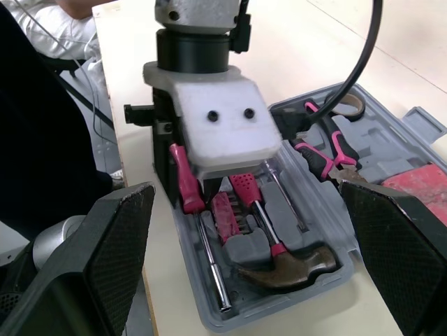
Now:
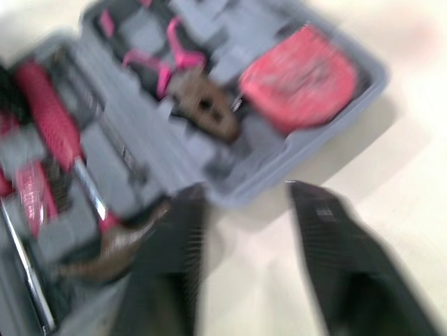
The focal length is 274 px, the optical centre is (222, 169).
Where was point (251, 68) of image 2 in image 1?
[392, 179]
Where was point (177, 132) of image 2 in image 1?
[336, 204]
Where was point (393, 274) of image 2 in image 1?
on the gripper
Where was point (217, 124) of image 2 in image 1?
hidden
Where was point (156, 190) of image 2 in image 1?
[318, 237]
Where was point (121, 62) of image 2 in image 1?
[294, 147]
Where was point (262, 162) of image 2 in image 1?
hidden
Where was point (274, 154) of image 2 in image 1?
hidden
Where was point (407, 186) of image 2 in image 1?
out of view
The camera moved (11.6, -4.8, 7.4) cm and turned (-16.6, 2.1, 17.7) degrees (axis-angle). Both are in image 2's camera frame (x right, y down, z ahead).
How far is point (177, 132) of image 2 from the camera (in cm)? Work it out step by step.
Match in image 1: (336, 204)
Lens distortion: small
Corrected for the turn = (336, 204) rotated by (16.6, -2.1, -17.7) degrees = (320, 90)
Parallax in x = 320 - 177 = 143 px
Pixels from centre = 320 - 222 = 98 px
Depth = (focal length · move right - pixels from centre · move ahead) / parallax = (274 · 11.6 - 98 · 7.4) / 143 = (3178.4 - 725.2) / 143 = 2453.2 / 143 = 17.2 cm
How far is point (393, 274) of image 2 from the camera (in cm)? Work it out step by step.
Match in image 1: it moves with the camera, so can't triangulate
Depth ≈ 5.8 cm
